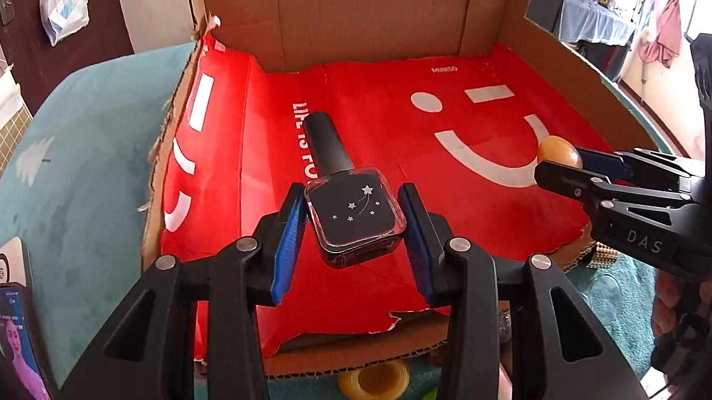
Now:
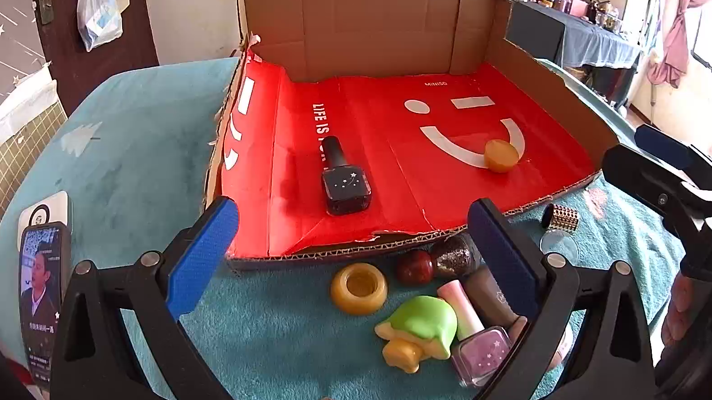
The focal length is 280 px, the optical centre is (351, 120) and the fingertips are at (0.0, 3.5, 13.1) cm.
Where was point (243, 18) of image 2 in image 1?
out of view
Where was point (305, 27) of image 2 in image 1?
[280, 2]
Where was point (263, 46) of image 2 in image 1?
[226, 29]
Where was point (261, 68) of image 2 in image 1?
[223, 59]
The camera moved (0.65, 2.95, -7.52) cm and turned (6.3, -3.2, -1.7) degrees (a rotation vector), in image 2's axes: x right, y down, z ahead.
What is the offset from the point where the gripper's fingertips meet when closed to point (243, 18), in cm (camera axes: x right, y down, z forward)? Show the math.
Match in image 1: out of view, so can't triangulate
Estimated depth ≈ 28.8 cm
Right of the camera ≈ -12.4 cm
Down from the camera ≈ -11.6 cm
From the fingertips = (right, down, depth) - fingertips = (-12.4, -11.6, 28.8) - (0.0, 3.5, 13.1) = (-12.4, -15.1, 15.7) cm
Between the fingers? no
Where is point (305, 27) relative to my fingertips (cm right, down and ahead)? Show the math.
Match in image 1: (280, 2)
Lens distortion: small
Corrected for the turn = (280, 2) rotated by (-6.3, 3.2, 1.7) degrees = (302, 36)
Disparity in y = 36 - 27 = 9 px, too small to triangulate
Estimated depth ≈ 32.8 cm
Right of the camera ≈ -5.6 cm
Down from the camera ≈ -11.4 cm
From the fingertips = (right, down, depth) - fingertips = (-5.6, -11.4, 32.8) - (0.0, 3.5, 13.1) = (-5.6, -14.9, 19.7) cm
Between the fingers? no
